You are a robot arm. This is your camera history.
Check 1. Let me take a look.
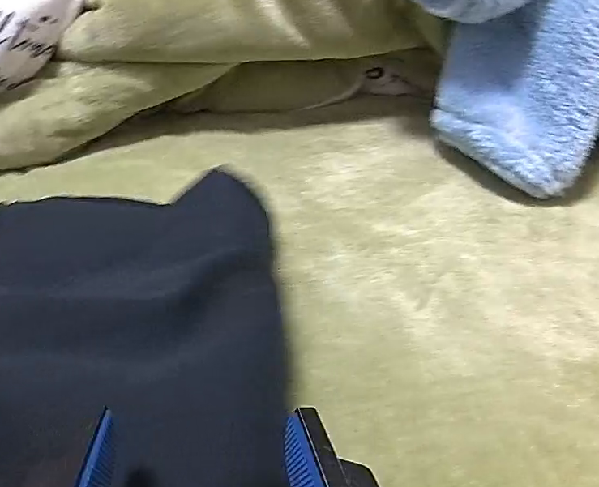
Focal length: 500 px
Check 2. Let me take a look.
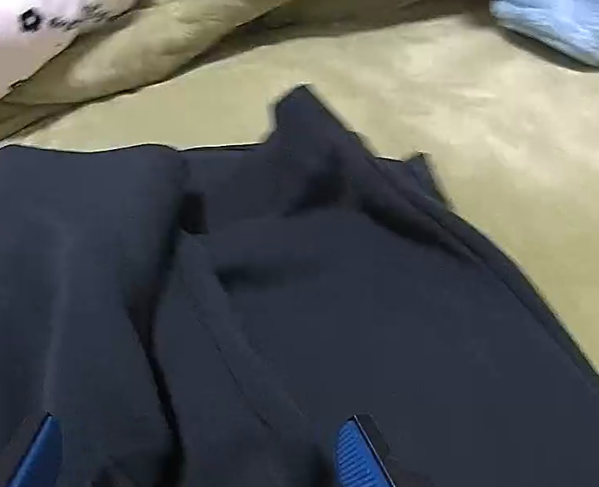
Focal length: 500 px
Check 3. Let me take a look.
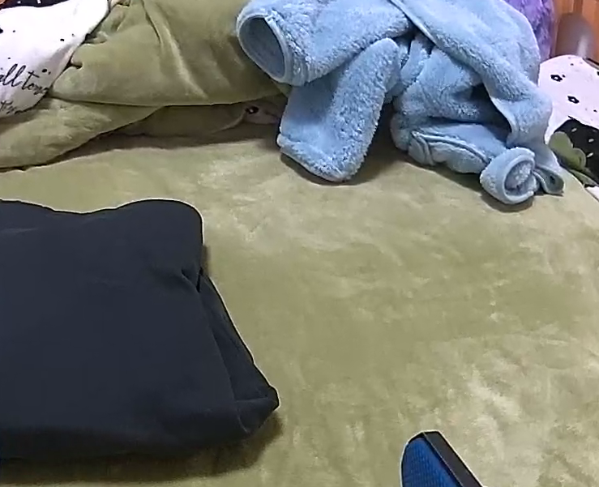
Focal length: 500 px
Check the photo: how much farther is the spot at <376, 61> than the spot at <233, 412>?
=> 324 millimeters
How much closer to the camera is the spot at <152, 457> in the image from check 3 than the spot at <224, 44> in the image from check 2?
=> 228 millimeters
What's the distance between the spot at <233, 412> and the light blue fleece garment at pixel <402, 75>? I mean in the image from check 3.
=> 536 millimeters
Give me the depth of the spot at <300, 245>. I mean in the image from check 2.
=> 255 millimeters
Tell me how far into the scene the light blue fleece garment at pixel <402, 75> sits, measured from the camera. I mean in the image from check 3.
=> 668 millimeters
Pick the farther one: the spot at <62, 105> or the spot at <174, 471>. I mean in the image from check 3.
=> the spot at <62, 105>
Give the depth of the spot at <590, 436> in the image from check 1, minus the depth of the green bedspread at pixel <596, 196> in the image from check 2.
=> -69 millimeters
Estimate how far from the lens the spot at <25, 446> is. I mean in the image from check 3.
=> 269 millimeters
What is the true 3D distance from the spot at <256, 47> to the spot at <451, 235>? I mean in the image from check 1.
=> 229 millimeters
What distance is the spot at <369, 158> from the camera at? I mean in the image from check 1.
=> 410 millimeters
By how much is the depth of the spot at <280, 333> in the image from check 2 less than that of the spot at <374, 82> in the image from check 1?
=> 294 millimeters
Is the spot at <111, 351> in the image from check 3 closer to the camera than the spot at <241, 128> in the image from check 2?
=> yes
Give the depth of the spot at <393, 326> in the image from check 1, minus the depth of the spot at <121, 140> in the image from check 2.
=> -185 millimeters
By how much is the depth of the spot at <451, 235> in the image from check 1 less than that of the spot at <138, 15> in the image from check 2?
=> 175 millimeters
